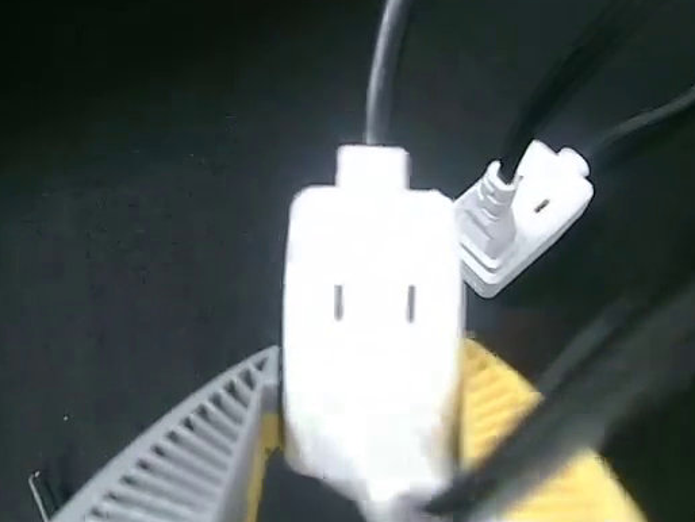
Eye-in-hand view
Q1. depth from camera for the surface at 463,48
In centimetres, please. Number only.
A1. 24.0

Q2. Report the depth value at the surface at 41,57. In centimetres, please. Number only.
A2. 25.6

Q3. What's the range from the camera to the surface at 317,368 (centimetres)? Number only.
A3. 11.0

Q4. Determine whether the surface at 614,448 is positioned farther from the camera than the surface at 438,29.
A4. no

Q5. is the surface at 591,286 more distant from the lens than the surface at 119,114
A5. no

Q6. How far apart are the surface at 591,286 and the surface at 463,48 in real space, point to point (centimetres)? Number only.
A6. 10.3

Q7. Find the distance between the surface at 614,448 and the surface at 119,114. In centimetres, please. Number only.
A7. 21.5

